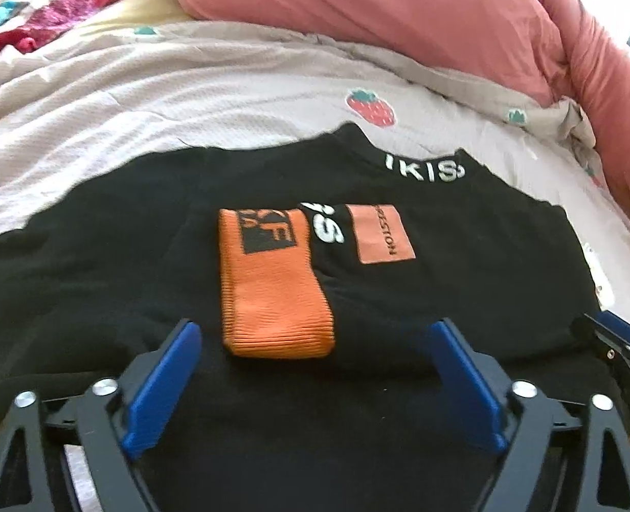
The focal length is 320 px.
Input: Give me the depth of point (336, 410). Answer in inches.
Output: 5.4 in
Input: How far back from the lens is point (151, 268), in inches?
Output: 5.9 in
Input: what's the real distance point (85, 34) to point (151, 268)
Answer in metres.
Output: 0.516 m
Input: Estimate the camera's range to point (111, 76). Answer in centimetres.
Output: 23.3 cm
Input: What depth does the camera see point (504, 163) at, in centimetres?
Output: 33.8 cm
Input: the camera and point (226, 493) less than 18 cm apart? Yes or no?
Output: yes
